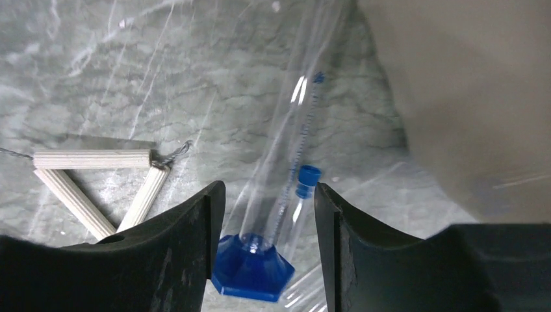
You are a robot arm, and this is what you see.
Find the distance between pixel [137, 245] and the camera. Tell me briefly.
Roughly 69 mm.
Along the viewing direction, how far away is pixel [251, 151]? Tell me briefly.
Depth: 171 mm.
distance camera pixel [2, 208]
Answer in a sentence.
Pixel [2, 208] sits about 163 mm away.
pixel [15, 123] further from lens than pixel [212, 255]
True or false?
True
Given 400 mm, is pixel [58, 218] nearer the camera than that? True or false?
True
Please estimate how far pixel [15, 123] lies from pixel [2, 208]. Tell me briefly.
About 54 mm, straight-line.
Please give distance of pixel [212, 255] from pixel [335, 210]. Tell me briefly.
roughly 62 mm
